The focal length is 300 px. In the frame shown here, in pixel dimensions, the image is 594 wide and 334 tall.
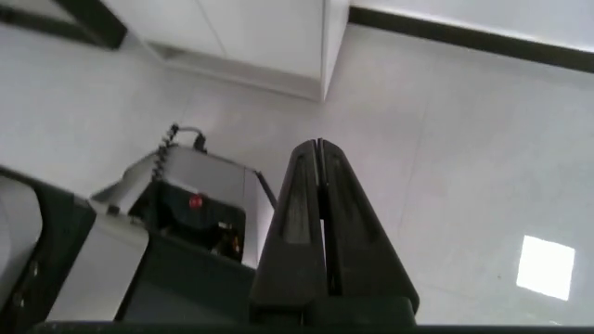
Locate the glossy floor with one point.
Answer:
(483, 167)

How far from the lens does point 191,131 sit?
1.016 metres
